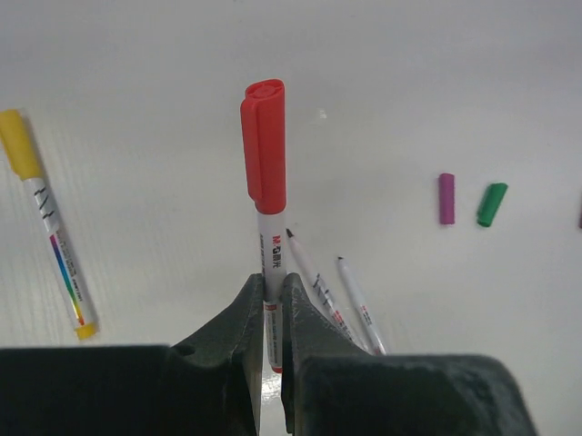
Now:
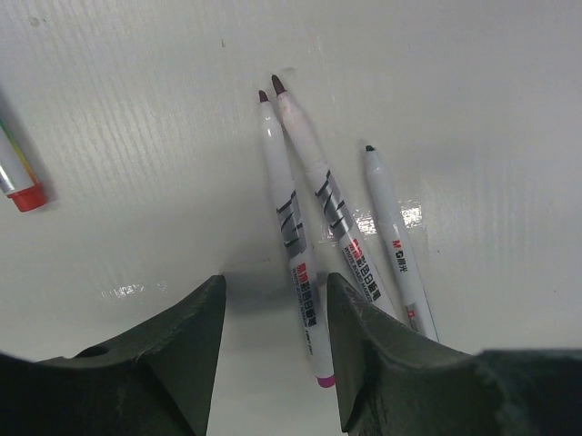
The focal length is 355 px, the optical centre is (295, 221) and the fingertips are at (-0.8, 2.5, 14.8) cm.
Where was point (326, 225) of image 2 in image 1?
[320, 304]
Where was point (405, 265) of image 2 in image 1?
[370, 321]
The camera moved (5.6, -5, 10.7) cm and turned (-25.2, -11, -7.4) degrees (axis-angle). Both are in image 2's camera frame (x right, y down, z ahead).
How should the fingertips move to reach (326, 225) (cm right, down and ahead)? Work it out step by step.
Same point in image 1: (320, 304)
Lens distortion: small
Without the rotation = (320, 304) rotated by (25.2, 11, 7.4) degrees = (390, 153)
Disparity in y = 153 − 225 = -72 px
Pixels from centre = 153 − 221 = -68 px
Depth = (focal length × move down − pixels from centre × move ahead) ÷ disparity = (355 × (-5) − (-68) × 10.7) ÷ (-72) = (-1775 − (-727.6)) ÷ (-72) = -1047.4 ÷ (-72) = 14.5 cm
Right of the camera = (x − centre x) × depth ÷ focal length = (326 − 295) × 14.5 ÷ 355 = 1.3 cm
Down from the camera = (y − centre y) × depth ÷ focal length = (225 − 221) × 14.5 ÷ 355 = 0.2 cm
Offset = (right, down, depth) − fingertips = (1.3, 0.2, 14.5) − (-0.8, 2.5, 14.8) = (2.1, -2.3, -0.3) cm
Between the fingers? no
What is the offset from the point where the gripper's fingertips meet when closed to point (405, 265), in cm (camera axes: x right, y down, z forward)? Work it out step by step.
Same point in image 1: (370, 321)
Lens distortion: small
Without the rotation = (370, 321) rotated by (25.2, 11, 7.4) degrees = (438, 177)
Disparity in y = 177 − 265 = -88 px
Pixels from centre = 177 − 221 = -44 px
Depth = (focal length × move down − pixels from centre × move ahead) ÷ disparity = (355 × (-5) − (-44) × 10.7) ÷ (-88) = (-1775 − (-470.8)) ÷ (-88) = -1304.2 ÷ (-88) = 14.8 cm
Right of the camera = (x − centre x) × depth ÷ focal length = (405 − 295) × 14.8 ÷ 355 = 4.6 cm
Down from the camera = (y − centre y) × depth ÷ focal length = (265 − 221) × 14.8 ÷ 355 = 1.8 cm
Offset = (right, down, depth) − fingertips = (4.6, 1.8, 14.8) − (-0.8, 2.5, 14.8) = (5.4, -0.7, 0.0) cm
Between the fingers? no
